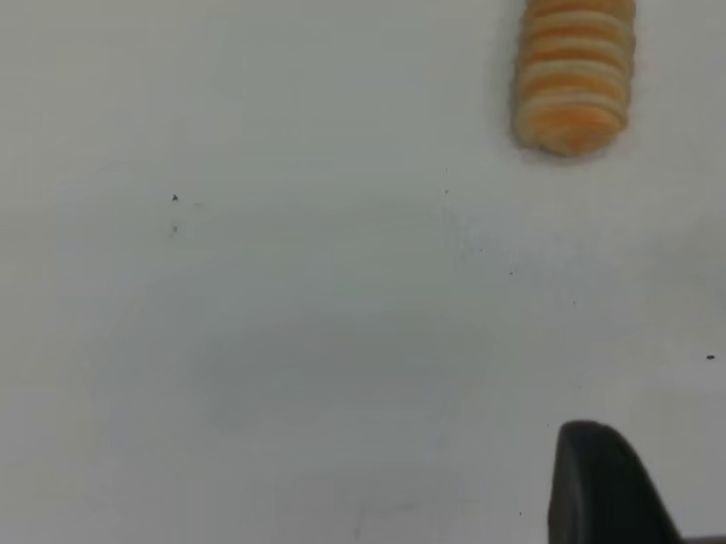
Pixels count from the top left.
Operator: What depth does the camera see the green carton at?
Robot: This image doesn't seem to have a green carton in it.
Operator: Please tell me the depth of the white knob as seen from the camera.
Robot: This image doesn't seem to have a white knob in it.
Operator: Give a pixel on the ridged golden-orange long bread, and its distance along the optical axis in m.
Robot: (575, 45), 0.497 m
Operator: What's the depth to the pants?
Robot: I'd need a view that shows the pants, and this one doesn't.
